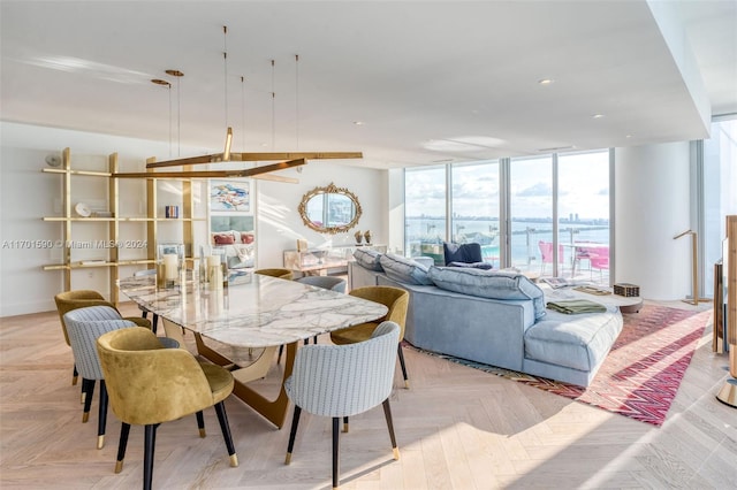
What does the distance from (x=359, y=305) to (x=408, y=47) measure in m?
1.70

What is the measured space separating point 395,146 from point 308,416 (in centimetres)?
462

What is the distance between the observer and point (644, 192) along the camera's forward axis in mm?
6254

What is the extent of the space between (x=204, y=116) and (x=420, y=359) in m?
3.47

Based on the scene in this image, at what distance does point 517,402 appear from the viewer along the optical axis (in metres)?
2.95

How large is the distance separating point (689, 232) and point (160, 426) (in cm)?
698

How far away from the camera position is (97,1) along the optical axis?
2.20 meters

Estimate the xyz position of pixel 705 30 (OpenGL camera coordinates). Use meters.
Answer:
(2.78, 1.77, -3.44)

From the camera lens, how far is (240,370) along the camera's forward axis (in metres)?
3.01

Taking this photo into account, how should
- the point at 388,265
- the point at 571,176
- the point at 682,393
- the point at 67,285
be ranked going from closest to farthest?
the point at 682,393 < the point at 388,265 < the point at 67,285 < the point at 571,176

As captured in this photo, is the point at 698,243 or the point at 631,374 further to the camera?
the point at 698,243

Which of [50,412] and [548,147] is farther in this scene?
[548,147]

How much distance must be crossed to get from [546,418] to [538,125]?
3.44 meters

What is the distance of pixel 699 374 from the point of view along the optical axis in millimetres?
3393

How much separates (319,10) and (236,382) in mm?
2406

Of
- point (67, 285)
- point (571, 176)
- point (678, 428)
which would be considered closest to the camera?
point (678, 428)

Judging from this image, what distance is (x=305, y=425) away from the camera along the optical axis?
2.65 meters

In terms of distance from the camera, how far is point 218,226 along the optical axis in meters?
7.23

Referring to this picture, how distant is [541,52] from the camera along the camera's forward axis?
109 inches

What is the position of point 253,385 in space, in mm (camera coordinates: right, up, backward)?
(-892, -1098, -3252)

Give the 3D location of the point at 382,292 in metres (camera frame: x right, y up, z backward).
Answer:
(0.11, -0.38, -3.30)

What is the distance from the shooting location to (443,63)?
9.84ft

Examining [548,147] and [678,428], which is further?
[548,147]
